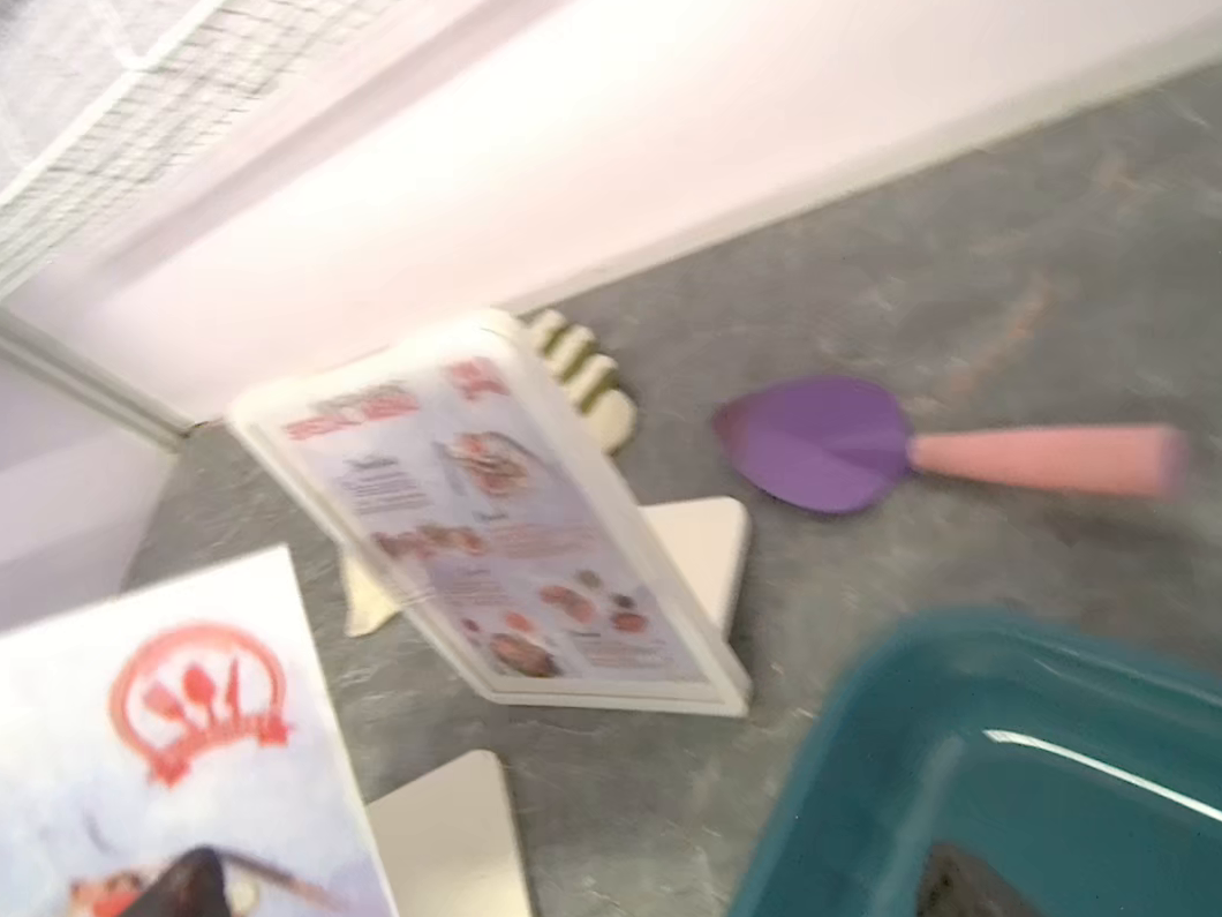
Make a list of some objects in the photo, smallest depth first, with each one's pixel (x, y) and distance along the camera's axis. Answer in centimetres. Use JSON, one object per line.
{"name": "restaurant menu", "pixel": [468, 510], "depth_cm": 32.3}
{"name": "purple spatula", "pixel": [822, 444], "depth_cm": 39.4}

